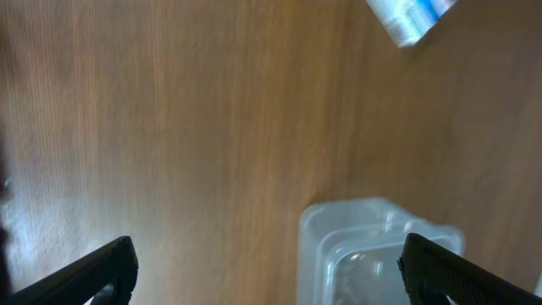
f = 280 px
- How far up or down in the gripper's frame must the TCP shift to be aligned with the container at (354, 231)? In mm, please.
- 88 mm down.
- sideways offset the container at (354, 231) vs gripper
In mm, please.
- 70 mm right.
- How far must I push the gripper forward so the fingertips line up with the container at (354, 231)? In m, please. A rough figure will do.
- Around 0.11 m.
